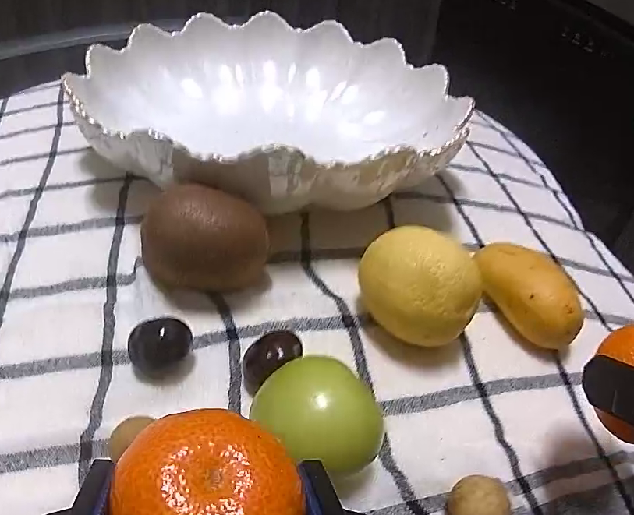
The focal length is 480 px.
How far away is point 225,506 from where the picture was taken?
0.08 meters

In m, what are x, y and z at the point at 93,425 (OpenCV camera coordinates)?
(-0.090, 0.067, 0.171)

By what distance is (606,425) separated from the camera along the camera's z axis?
0.555 feet

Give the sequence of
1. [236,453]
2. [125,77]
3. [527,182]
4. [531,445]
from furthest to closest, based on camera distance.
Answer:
[527,182] > [125,77] > [531,445] > [236,453]

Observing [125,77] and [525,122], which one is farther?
[525,122]

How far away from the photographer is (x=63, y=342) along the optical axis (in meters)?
0.20

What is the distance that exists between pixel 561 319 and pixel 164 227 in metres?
0.21

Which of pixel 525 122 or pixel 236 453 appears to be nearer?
pixel 236 453

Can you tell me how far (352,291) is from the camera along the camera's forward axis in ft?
0.86

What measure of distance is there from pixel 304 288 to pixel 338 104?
225 mm

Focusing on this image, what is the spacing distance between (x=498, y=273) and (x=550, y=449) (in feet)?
0.33

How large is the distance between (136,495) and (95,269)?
0.605 feet

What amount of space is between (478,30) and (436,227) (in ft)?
2.31

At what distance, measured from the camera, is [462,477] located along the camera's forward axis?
0.18 meters

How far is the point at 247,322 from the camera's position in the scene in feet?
0.75

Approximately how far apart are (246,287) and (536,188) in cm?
29.4

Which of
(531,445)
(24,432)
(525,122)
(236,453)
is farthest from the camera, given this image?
(525,122)

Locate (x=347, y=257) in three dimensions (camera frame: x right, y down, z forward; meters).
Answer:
(0.018, 0.000, 0.281)

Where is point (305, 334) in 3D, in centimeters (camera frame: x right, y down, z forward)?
(-0.5, 3.7, 22.9)

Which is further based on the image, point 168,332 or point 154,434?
point 168,332

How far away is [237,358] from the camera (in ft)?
0.69

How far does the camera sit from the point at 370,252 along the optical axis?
229 mm

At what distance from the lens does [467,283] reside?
21.0 cm
